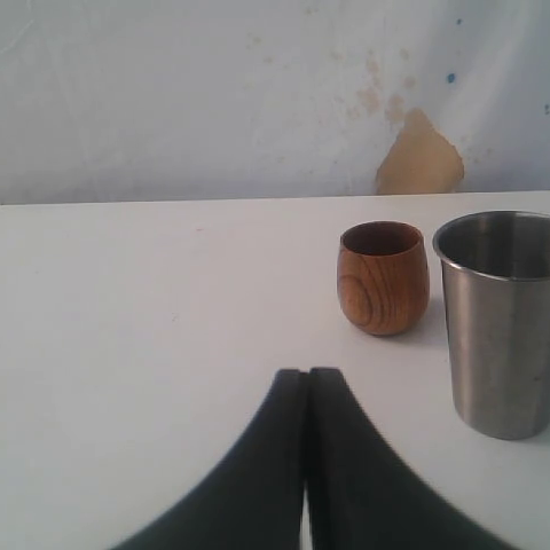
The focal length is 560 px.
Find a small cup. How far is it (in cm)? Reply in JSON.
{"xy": [383, 283], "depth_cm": 40.4}
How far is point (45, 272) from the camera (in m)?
0.597
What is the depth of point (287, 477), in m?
0.079
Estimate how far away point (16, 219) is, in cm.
74.3
